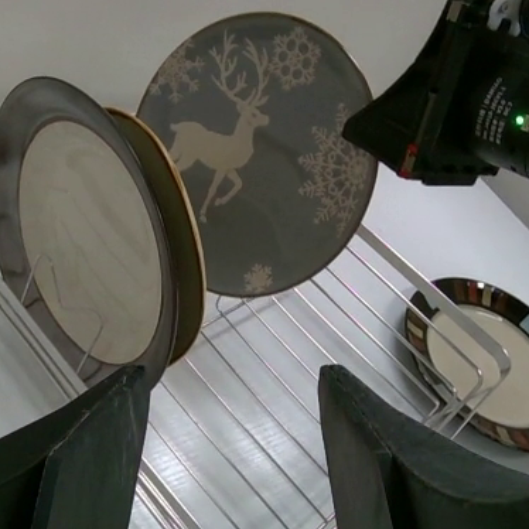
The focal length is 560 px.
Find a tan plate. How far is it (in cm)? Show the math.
Pixel: (161, 174)
Edges: (140, 120), (195, 338)
Apparent size = √((195 - 140)² + (338 - 120)²) = 225 px
Physical size ≈ 14.2 cm
Depth = focal length · physical size / apparent size = 560 · 14.2 / 225 = 35.3 cm
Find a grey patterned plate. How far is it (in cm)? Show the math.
Pixel: (251, 103)
Edges: (221, 22), (321, 270)
Apparent size = √((321 - 221)² + (270 - 22)²) = 267 px
Physical size ≈ 19.6 cm
Depth = focal length · physical size / apparent size = 560 · 19.6 / 267 = 41.1 cm
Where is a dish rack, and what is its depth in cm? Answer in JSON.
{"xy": [235, 485], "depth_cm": 43.5}
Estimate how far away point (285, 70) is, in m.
0.394
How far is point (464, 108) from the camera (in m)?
0.288
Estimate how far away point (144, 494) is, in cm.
40.7
